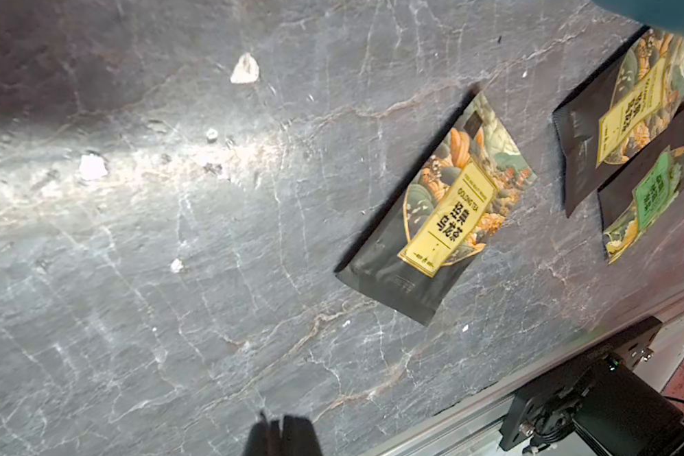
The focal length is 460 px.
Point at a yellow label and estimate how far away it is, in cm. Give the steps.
Location: (462, 205)
Edge pixels: (416, 268), (486, 173)
Size in the image = sqrt((486 - 416)^2 + (268 - 173)^2) = 118 px
Actual size ≈ 5.1 cm
Distance from the camera = focal length * actual size / size in the image = 460 * 5.1 / 118 = 19.9 cm
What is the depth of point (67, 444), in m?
0.165
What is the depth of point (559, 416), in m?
0.392
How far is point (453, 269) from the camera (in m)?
0.231
